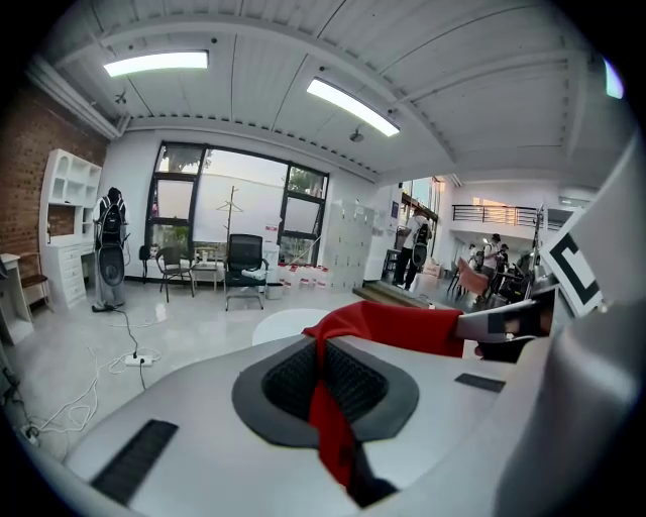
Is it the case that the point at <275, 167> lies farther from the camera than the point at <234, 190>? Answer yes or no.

Yes

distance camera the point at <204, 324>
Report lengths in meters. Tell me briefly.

1.32 m from the camera.

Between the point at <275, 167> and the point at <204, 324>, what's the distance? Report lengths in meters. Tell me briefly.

I get 2.89 m.

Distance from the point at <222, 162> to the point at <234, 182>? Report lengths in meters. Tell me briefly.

Around 0.46 m.

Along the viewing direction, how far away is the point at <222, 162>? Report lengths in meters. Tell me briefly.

The camera is 2.17 m from the point at <222, 162>.

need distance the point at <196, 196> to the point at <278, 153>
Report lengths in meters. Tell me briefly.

Best guess: 1.68 m.

